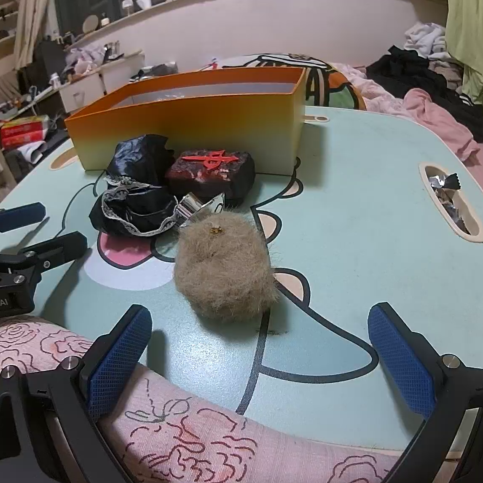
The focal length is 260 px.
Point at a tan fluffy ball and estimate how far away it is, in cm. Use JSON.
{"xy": [222, 264], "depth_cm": 10.8}
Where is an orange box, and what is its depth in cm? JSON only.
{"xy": [250, 110], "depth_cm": 16.1}
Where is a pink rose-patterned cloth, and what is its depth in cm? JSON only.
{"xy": [178, 443], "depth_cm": 5.7}
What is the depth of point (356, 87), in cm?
58.1
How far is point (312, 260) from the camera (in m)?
0.140
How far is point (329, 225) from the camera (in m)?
0.159
